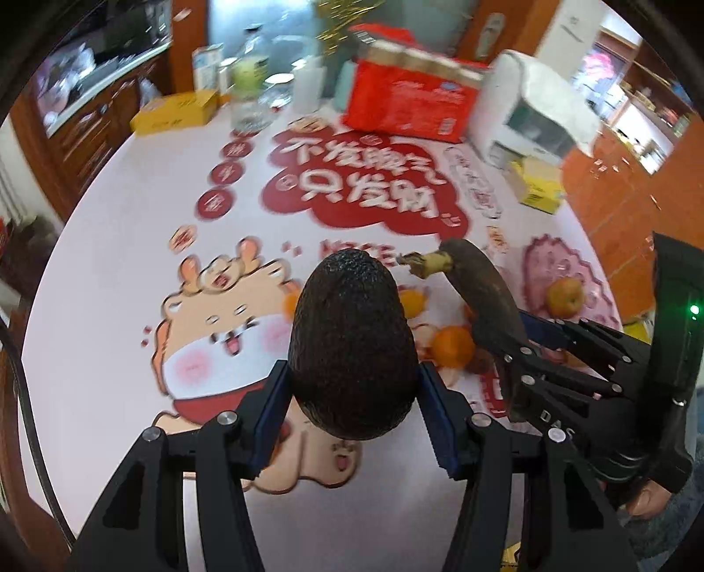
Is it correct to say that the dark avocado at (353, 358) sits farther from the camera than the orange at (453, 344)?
no
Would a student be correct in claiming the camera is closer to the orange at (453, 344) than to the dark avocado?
no
